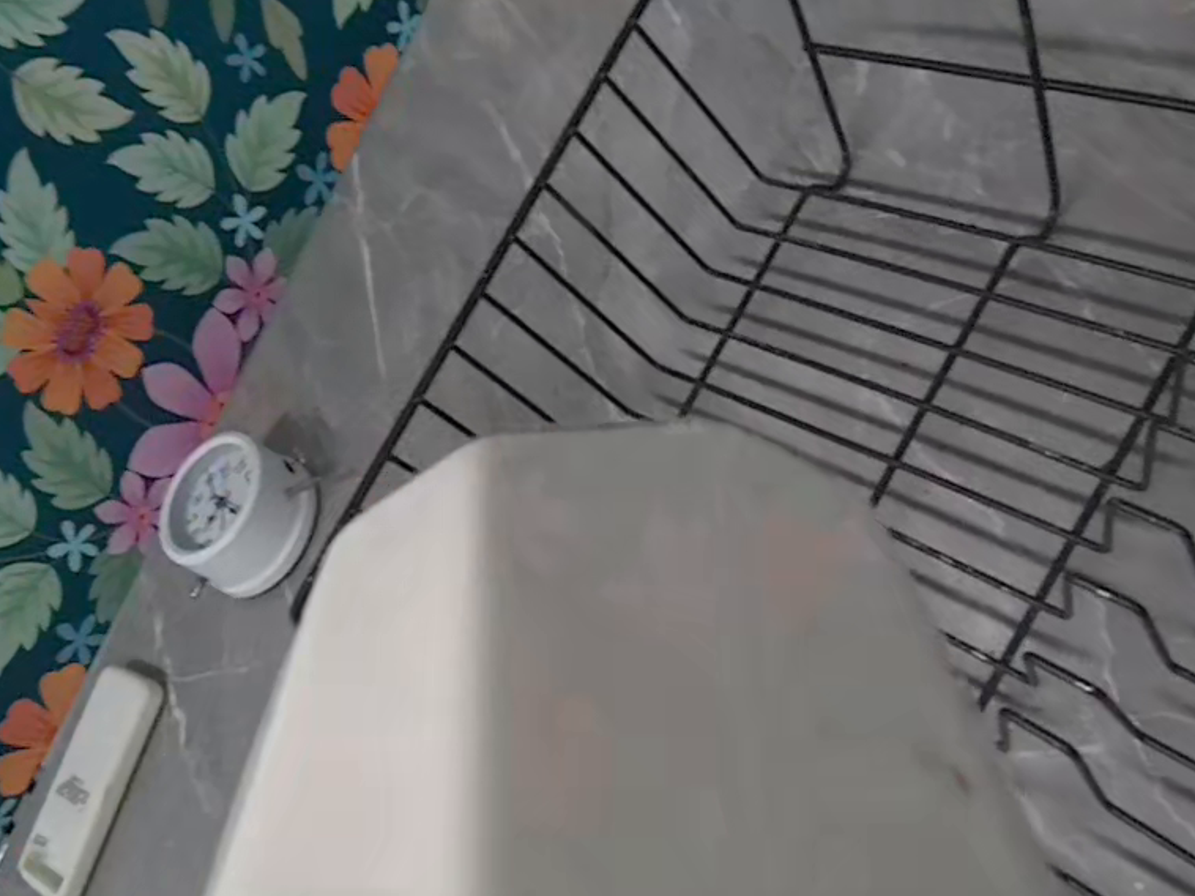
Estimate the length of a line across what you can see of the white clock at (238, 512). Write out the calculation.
Real size: about 7.9 cm
Opposite edges: (200, 576), (275, 454)
Apparent size = sqrt((275 - 200)^2 + (576 - 454)^2) = 143 px
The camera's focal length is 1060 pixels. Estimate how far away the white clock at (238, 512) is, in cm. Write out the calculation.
Depth = focal length * real size / apparent size = 1060 * 7.9 / 143 = 58.6 cm
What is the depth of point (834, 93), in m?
0.544
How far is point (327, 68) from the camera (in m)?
0.797
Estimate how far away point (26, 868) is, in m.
0.660
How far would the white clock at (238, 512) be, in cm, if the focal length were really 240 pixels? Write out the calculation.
Depth = focal length * real size / apparent size = 240 * 7.9 / 143 = 13.3 cm
